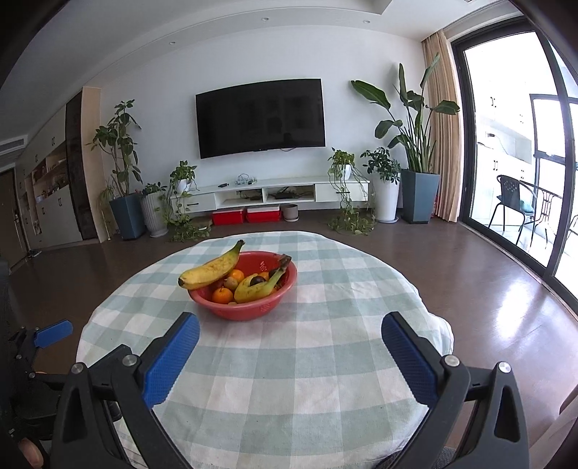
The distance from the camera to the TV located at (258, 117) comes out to 1.9 m.
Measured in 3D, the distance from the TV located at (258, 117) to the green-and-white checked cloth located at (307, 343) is 2.2 m.
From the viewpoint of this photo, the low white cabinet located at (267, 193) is 2.2 m away.
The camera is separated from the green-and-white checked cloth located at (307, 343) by 0.3 m.
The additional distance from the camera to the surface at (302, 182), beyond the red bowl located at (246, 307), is 1.7 m.
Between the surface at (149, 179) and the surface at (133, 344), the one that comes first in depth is the surface at (133, 344).
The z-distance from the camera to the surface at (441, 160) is 1.9 m.
